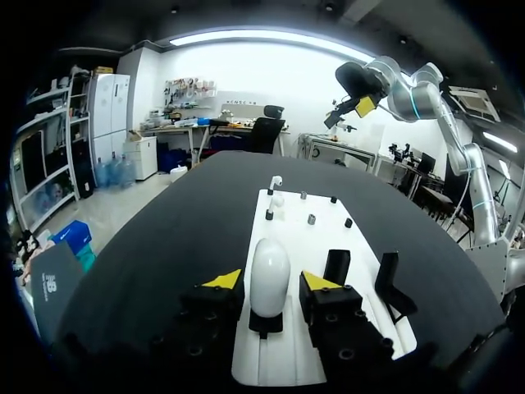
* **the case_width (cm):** 2
